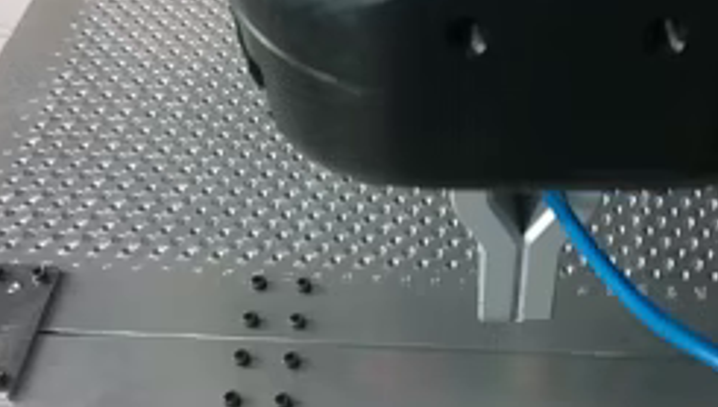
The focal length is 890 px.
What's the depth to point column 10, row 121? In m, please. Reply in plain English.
The z-distance from the camera to point column 10, row 121 is 0.726 meters.
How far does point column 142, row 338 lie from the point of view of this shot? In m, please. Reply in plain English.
Relative to the camera, point column 142, row 338 sits at a depth of 0.575 meters.
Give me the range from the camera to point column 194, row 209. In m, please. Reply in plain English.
Point column 194, row 209 sits 0.652 meters from the camera.
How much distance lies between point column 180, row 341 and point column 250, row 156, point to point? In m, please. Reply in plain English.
Between point column 180, row 341 and point column 250, row 156, the distance is 0.172 meters.
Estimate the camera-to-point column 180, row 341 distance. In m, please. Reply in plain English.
The estimated depth of point column 180, row 341 from the camera is 0.571 meters.
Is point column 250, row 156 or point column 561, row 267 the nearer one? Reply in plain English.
Between point column 250, row 156 and point column 561, row 267, the lens is nearest to point column 561, row 267.
